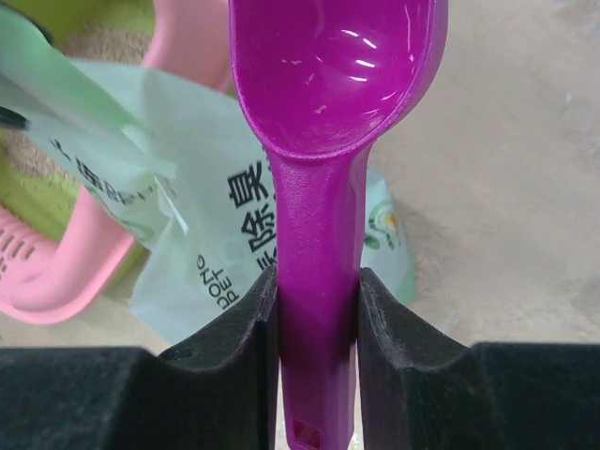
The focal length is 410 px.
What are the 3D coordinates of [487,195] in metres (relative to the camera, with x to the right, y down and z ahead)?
(0.184, -0.029, 0.390)

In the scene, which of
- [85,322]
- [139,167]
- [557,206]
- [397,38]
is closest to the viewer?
[397,38]

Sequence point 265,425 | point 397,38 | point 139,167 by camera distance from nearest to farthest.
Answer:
point 265,425 → point 397,38 → point 139,167

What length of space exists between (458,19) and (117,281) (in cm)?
45.4

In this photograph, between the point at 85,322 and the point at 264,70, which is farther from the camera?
the point at 85,322

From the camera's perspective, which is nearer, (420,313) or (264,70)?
(264,70)

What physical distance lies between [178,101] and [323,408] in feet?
0.461

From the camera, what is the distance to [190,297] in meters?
0.194

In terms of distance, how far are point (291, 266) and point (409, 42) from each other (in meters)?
0.069

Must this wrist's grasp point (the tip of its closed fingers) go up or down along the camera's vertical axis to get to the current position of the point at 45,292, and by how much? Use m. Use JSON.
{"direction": "down", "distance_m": 0.040}

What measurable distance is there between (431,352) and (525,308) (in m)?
0.364

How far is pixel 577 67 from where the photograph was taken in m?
0.384

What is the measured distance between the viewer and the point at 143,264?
449mm

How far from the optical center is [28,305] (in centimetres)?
36.4

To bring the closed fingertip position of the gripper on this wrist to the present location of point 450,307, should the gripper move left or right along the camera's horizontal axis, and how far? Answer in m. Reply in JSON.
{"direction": "right", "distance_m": 0.140}

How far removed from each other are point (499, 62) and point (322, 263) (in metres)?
0.385

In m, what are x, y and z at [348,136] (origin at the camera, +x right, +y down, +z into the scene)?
(0.013, -0.023, 0.107)

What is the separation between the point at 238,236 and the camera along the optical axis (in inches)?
7.62

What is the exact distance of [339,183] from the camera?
0.360 ft

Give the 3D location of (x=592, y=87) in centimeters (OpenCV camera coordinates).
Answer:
(28.6, -13.5, 38.0)

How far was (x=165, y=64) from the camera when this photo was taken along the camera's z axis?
0.297 m

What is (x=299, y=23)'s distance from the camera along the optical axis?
0.118m

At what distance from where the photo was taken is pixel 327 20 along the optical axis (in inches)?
4.57

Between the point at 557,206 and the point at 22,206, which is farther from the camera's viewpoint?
the point at 22,206

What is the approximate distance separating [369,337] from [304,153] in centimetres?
4.9

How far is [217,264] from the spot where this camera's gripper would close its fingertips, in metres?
0.064

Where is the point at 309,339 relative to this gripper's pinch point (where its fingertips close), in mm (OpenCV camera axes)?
(-4, 17, -28)
